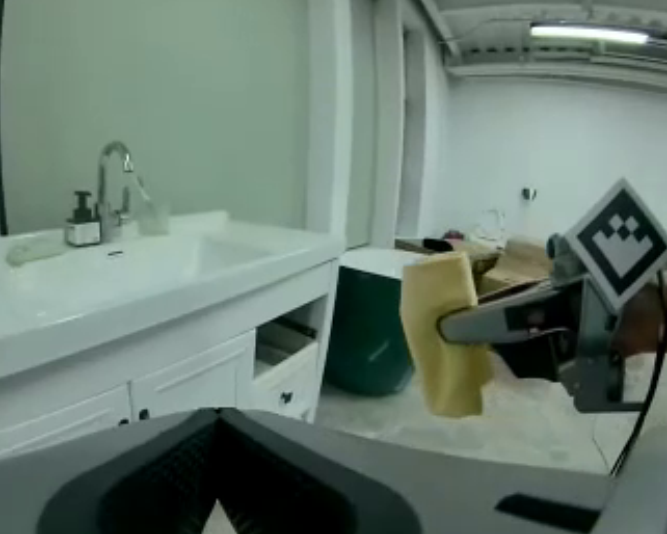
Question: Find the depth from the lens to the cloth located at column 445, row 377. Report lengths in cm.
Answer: Around 30.3 centimeters

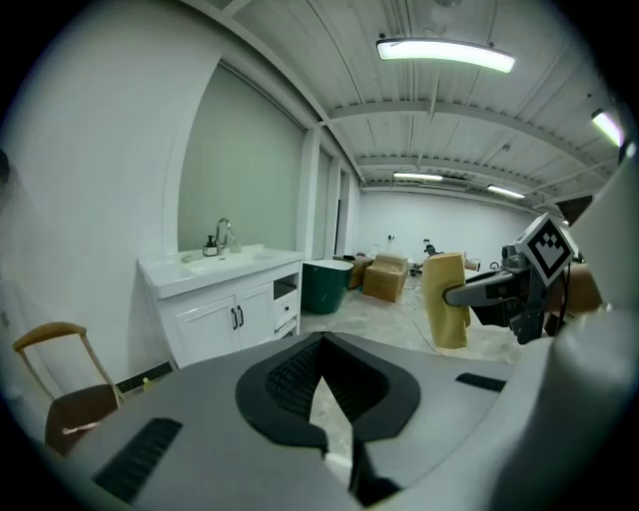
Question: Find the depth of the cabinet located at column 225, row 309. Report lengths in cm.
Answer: Around 63.6 centimeters

